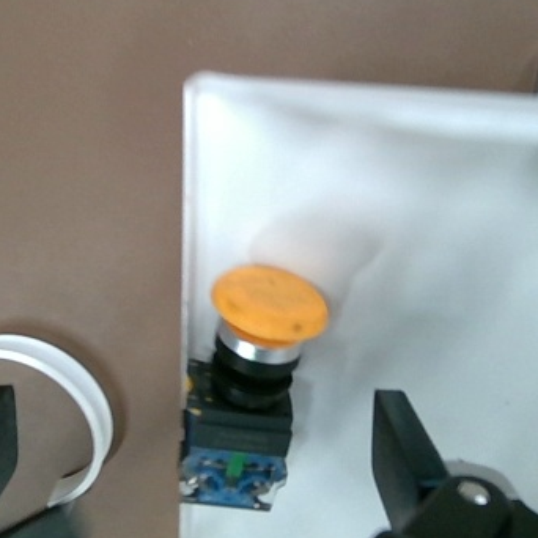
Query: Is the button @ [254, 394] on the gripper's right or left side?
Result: Right
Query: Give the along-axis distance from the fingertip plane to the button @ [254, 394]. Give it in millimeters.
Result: 42 mm
